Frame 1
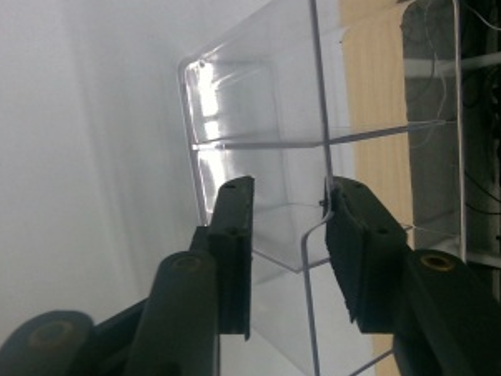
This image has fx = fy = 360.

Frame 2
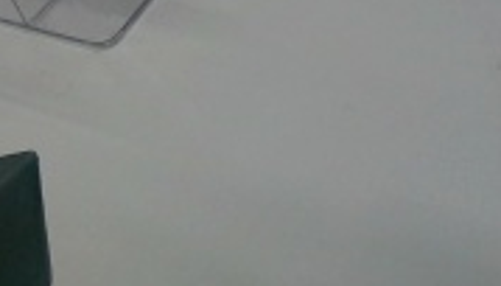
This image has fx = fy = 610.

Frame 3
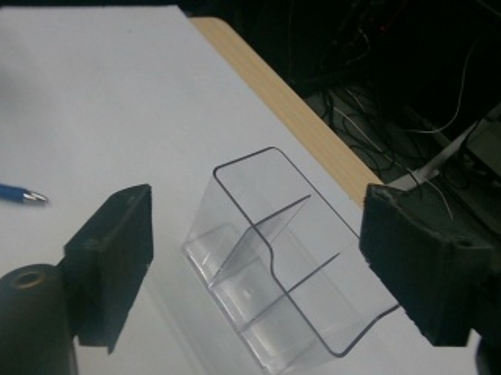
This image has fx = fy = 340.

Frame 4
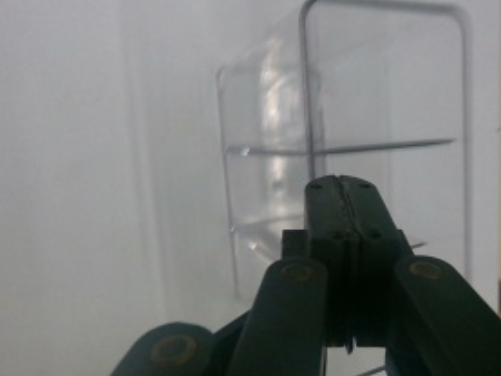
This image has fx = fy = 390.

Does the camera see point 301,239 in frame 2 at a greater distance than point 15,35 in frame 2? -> no
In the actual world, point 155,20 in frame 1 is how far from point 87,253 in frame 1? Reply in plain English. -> The direct distance between point 155,20 in frame 1 and point 87,253 in frame 1 works out to 4.3 inches.
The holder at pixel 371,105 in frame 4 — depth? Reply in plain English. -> From the lens, the holder at pixel 371,105 in frame 4 is about 9.1 inches away.
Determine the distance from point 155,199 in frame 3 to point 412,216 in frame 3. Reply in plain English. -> Taking depth into account, point 155,199 in frame 3 and point 412,216 in frame 3 are 10.0 inches apart.
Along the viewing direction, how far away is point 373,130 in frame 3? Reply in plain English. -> The image puts point 373,130 in frame 3 at a depth of 69.3 inches.
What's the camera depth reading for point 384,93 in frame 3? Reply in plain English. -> Looking through the camera, point 384,93 in frame 3 is about 63.1 inches away.
